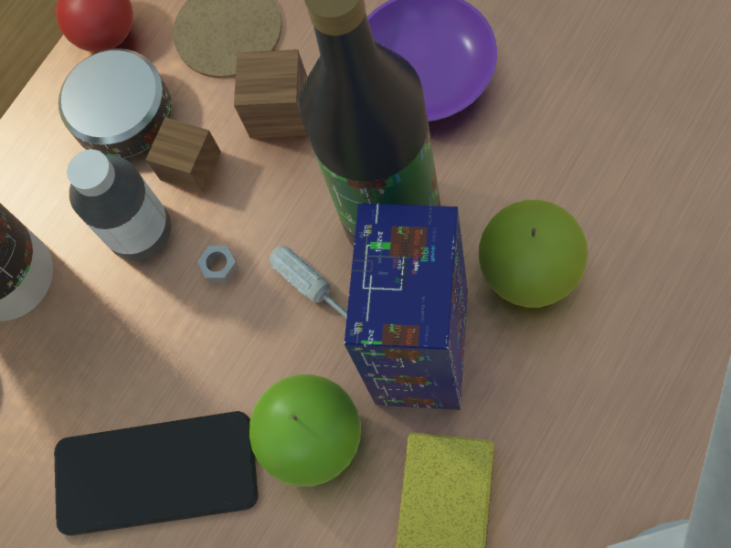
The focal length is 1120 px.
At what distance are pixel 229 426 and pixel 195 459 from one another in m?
0.03

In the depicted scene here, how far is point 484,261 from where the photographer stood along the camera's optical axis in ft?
2.56

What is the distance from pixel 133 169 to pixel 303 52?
190 millimetres

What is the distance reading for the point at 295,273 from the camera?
2.715 ft

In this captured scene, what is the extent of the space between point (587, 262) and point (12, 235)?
1.371 ft

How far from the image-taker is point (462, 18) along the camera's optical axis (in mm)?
887

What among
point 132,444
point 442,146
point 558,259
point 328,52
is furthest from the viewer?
point 442,146

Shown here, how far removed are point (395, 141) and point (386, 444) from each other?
9.42 inches

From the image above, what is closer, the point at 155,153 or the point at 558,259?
the point at 558,259

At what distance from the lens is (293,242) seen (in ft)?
2.81

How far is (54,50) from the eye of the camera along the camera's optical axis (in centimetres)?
94.3

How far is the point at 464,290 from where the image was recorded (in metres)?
0.79

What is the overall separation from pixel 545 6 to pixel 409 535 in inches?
17.11

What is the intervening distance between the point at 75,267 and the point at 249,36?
0.24 m

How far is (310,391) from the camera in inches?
29.43

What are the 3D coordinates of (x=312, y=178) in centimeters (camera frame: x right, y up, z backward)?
(-4.1, 7.5, -87.3)

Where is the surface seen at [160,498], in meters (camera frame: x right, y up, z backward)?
(-0.146, -0.159, -0.795)

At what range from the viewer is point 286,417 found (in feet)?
2.42

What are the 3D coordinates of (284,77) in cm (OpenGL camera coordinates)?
(-6.1, 14.8, -84.3)

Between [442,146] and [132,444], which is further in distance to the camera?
[442,146]

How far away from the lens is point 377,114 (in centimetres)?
64.7

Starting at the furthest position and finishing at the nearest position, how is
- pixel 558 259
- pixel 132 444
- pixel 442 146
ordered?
pixel 442 146, pixel 132 444, pixel 558 259
